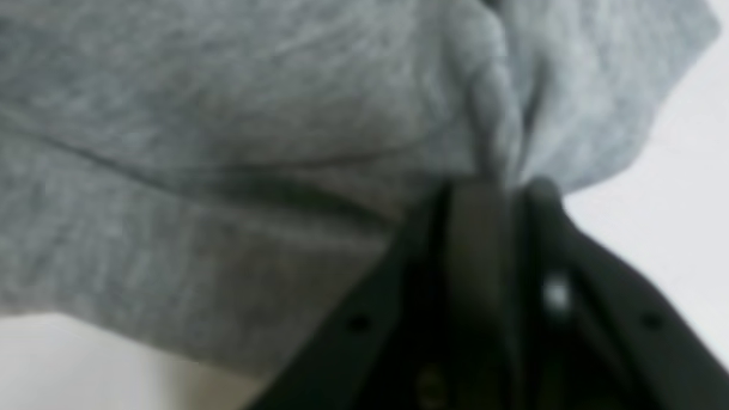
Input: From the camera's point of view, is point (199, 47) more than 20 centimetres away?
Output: no
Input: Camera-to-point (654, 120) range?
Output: 10.9 centimetres
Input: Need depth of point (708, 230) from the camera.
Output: 10.6 centimetres
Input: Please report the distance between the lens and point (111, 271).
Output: 12.4 centimetres
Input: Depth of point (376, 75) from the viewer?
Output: 12.2 centimetres
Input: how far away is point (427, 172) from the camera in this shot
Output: 11.6 centimetres
